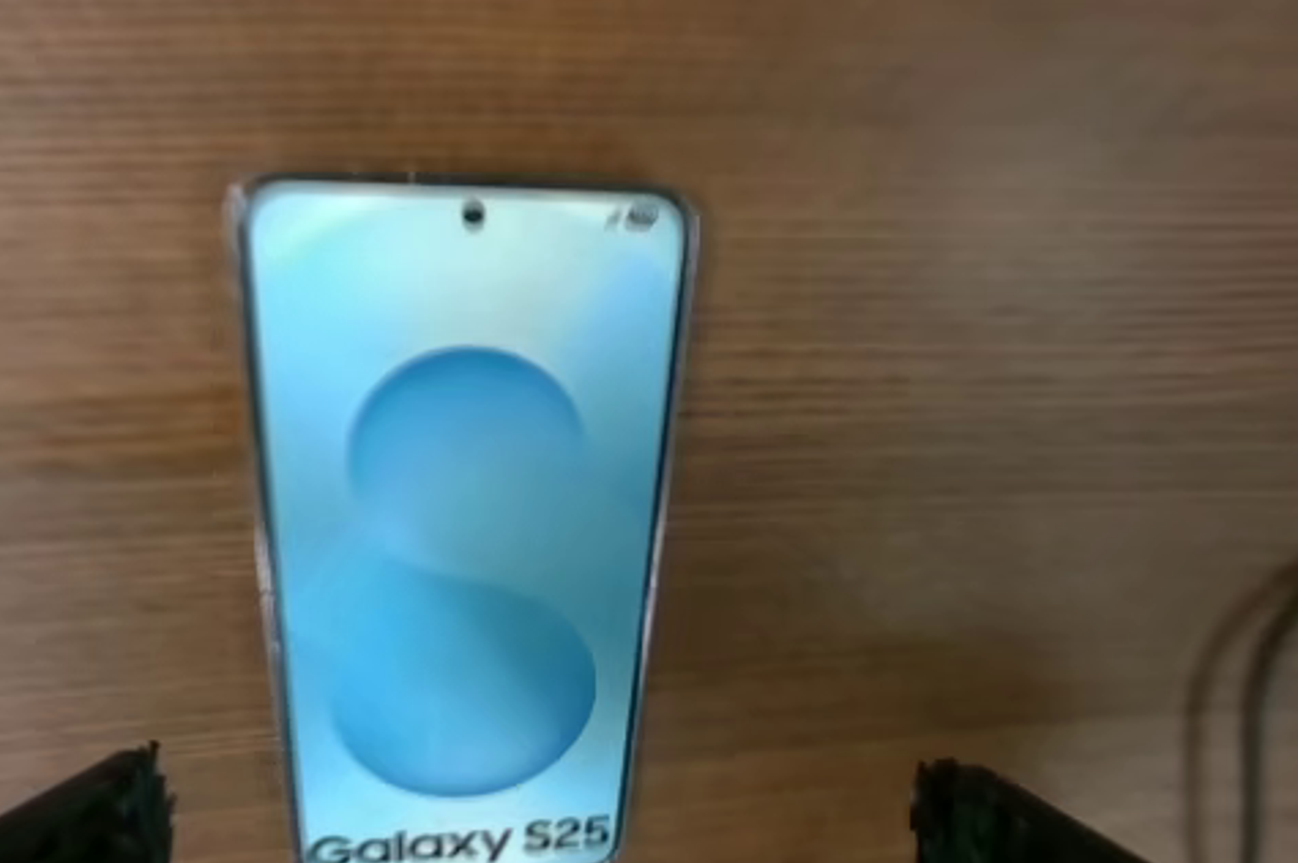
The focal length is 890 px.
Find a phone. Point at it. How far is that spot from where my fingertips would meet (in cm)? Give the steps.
Where the fingertips would meet: at (553, 805), depth ≈ 9.5 cm
Phone: at (465, 309), depth ≈ 13.8 cm
Forward = object depth − fingertip depth = 13.8 − 9.5 = 4.3 cm
Right of the fingertips ≈ -1.4 cm
Down from the fingertips ≈ -6.2 cm
Total distance = √(forward² + right² + down²) = √(4.3² + (-1.4)² + (-6.2)²) = 7.7 cm
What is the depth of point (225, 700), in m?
0.17
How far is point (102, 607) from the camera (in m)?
0.16
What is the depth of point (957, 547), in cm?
18.7
